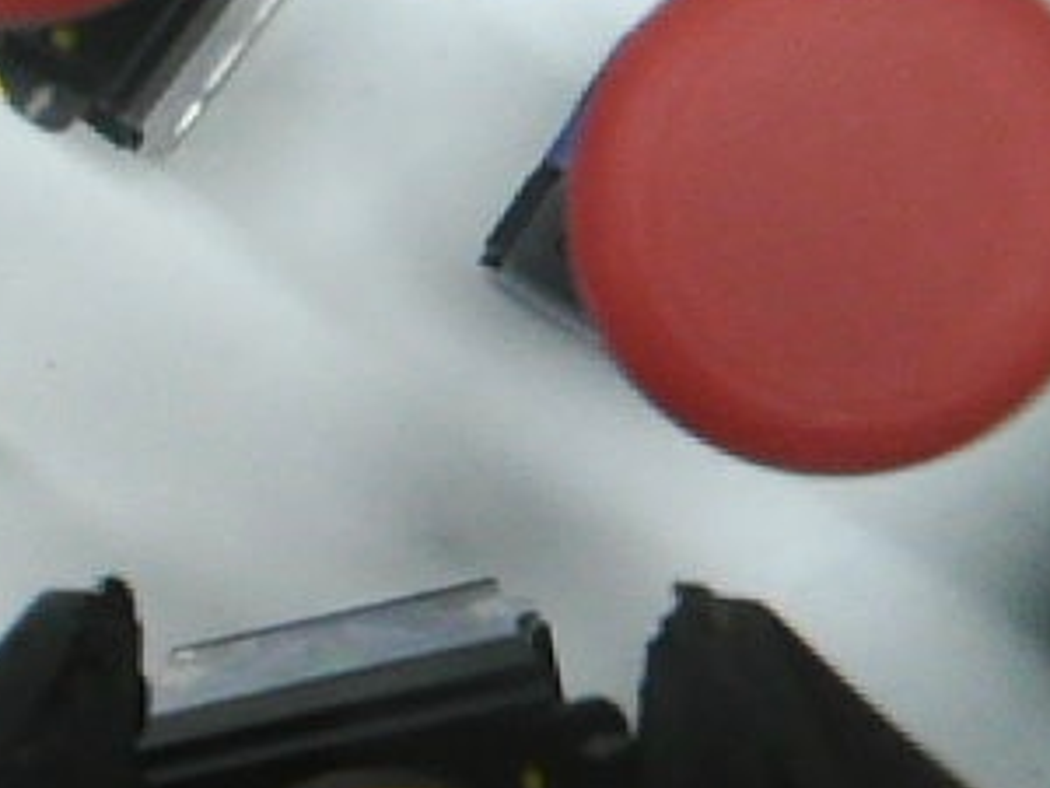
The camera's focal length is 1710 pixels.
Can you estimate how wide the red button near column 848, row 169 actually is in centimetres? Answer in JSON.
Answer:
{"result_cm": 3.8}
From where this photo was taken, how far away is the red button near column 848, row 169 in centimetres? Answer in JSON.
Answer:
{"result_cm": 11.7}
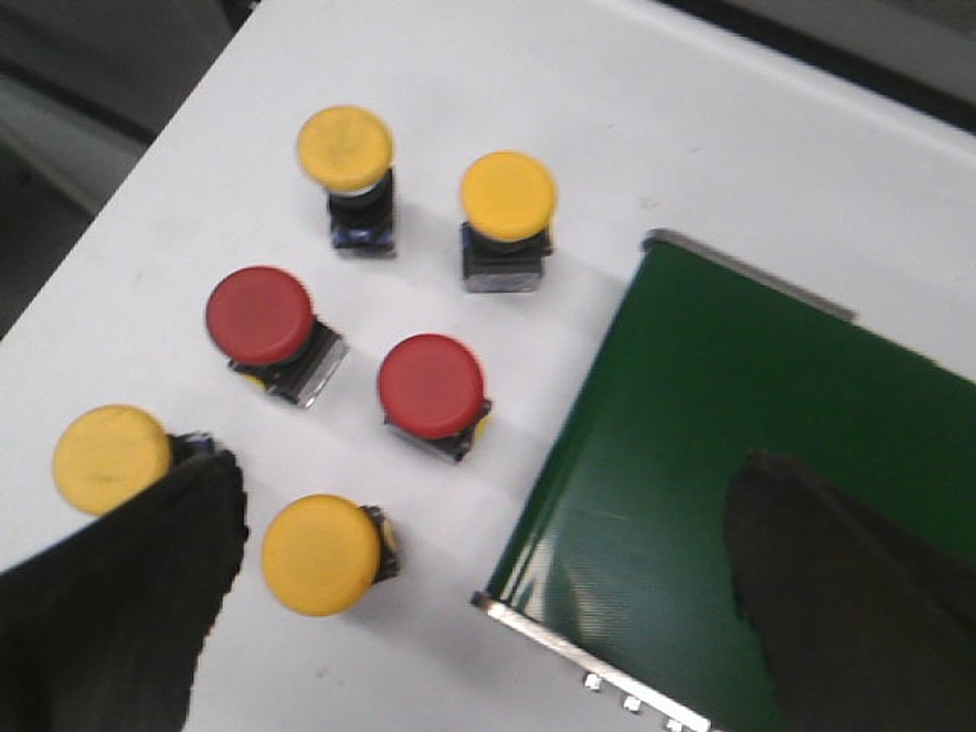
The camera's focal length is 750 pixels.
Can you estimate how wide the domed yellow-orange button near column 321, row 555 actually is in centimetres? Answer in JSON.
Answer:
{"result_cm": 3.8}
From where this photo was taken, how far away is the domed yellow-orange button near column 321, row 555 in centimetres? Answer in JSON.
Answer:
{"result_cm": 24.5}
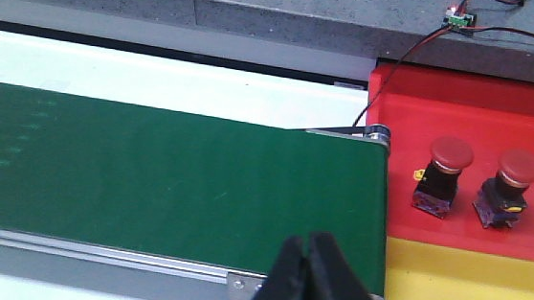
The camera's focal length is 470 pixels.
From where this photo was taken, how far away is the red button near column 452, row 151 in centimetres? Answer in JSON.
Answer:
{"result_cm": 41.7}
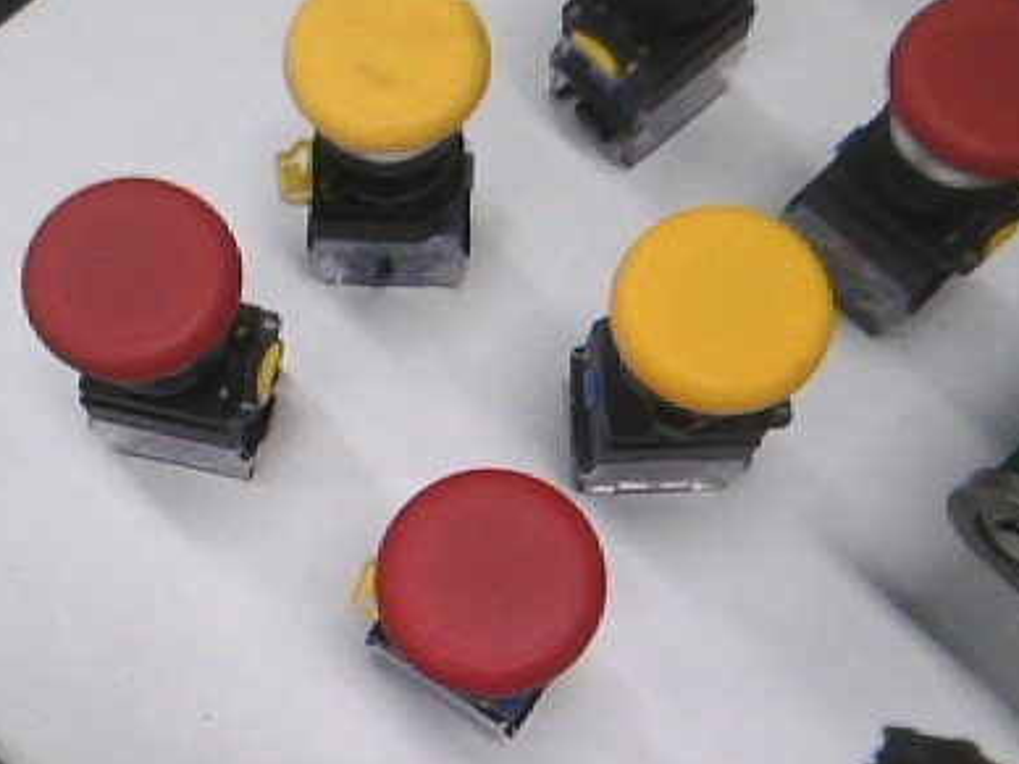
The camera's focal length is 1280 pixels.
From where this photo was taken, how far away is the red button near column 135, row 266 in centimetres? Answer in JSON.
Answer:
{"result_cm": 22.3}
